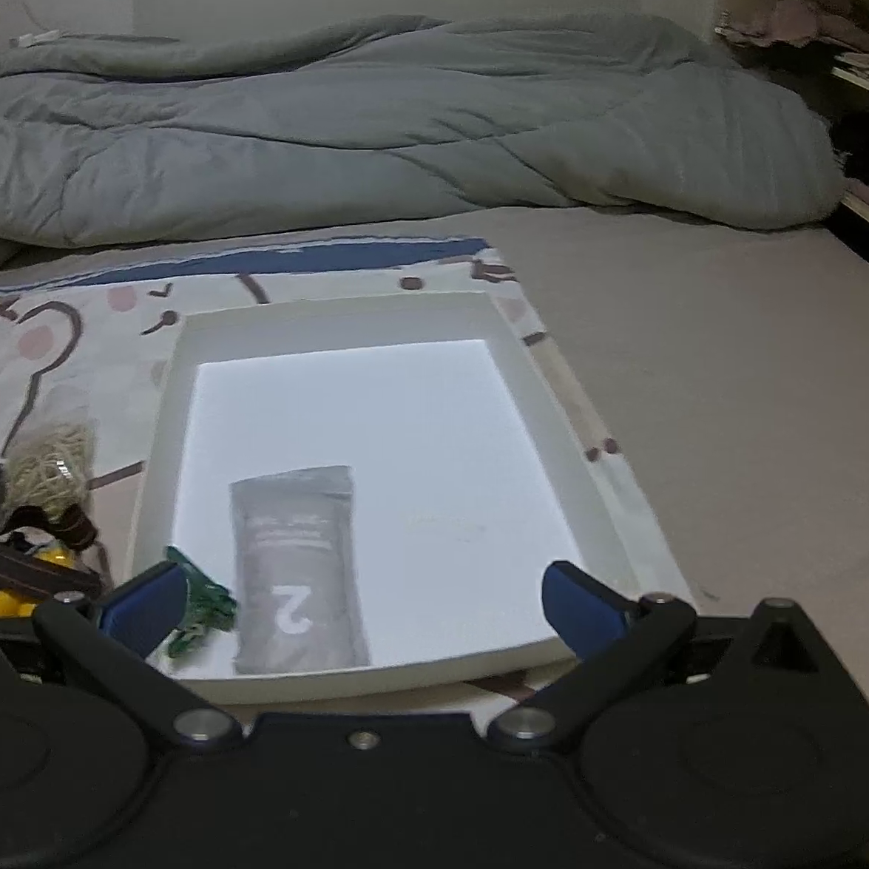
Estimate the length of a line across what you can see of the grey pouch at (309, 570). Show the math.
Real size ≈ 6.7 cm
Endpoints: (236, 577), (352, 566)
Size in pixels = √((352 − 236)² + (577 − 566)²) = 117 px
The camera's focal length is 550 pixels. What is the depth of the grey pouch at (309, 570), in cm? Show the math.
Depth = focal length × real size ÷ size in pixels = 550 × 6.7 ÷ 117 = 31.5 cm
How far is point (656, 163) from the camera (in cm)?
69.9
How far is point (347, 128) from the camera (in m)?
0.667
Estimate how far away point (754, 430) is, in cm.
42.2
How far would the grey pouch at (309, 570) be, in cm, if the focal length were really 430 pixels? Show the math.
Depth = focal length × real size ÷ size in pixels = 430 × 6.7 ÷ 117 = 24.6 cm
